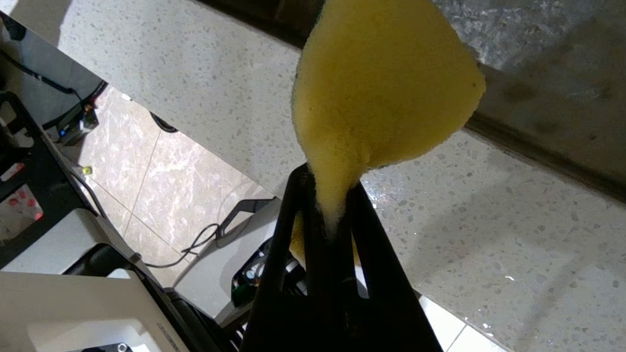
### The surface at <519, 9> and the surface at <133, 234>: which one is nearer to the camera? Use a full sentence.
From the camera's viewpoint, the closer of the surface at <519, 9> and the surface at <133, 234> is the surface at <519, 9>.

### camera to the surface at <508, 288> distance pls
Roughly is fine. Use a full sentence.
In this image, the depth of the surface at <508, 288> is roughly 231 mm.

### Determine whether the surface at <430, 178> is located at a distance greater than 300 mm from the camera. (Y/N)
N

### Is it the surface at <201, 201> or the surface at <624, 150> that's farther from the camera? Use a full sentence.
Between the surface at <201, 201> and the surface at <624, 150>, the object deeper in the scene is the surface at <201, 201>.

